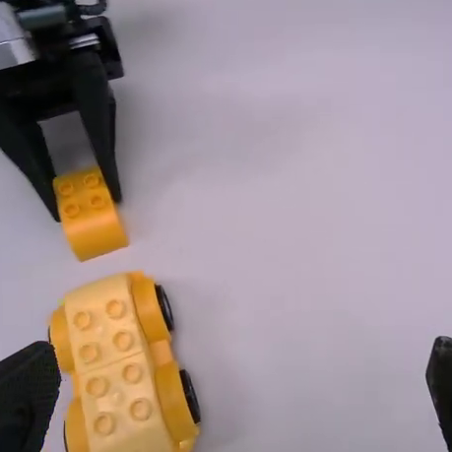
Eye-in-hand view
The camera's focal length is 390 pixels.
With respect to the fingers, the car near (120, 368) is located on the left.
